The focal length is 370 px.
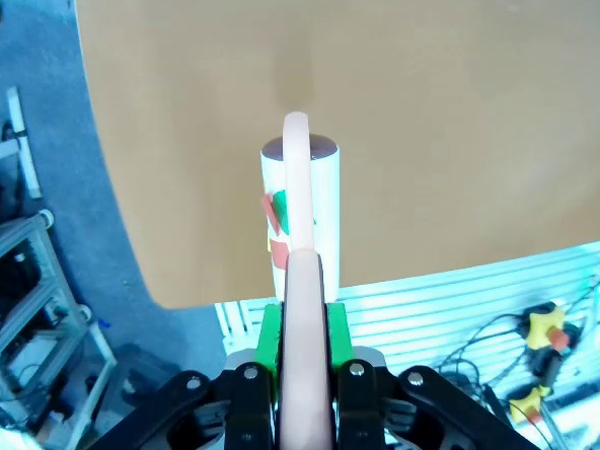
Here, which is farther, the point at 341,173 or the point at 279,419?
the point at 341,173

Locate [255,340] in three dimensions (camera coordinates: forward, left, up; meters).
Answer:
(0.657, 0.082, -0.213)

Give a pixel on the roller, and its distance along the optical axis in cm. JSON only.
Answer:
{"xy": [325, 212], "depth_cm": 18.8}

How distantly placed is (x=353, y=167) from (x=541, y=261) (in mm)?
458

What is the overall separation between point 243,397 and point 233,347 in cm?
59.9

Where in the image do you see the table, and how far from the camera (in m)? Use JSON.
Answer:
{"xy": [433, 132], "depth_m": 0.441}

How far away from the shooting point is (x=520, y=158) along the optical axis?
1.478 ft

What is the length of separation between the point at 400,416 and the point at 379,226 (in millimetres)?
398

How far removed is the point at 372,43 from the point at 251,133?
186mm

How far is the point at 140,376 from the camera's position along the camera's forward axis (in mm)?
1508

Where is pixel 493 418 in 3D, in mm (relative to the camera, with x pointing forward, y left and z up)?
(84, -55, -55)

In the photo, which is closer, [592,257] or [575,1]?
[575,1]

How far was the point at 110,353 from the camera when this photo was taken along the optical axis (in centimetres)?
145.0

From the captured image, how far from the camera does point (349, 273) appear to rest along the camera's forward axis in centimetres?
51.4

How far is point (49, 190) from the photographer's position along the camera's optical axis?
1.18m

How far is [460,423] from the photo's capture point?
85 mm

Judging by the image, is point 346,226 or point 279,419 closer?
point 279,419

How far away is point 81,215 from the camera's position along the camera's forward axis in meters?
1.22

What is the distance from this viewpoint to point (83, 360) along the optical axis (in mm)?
1456
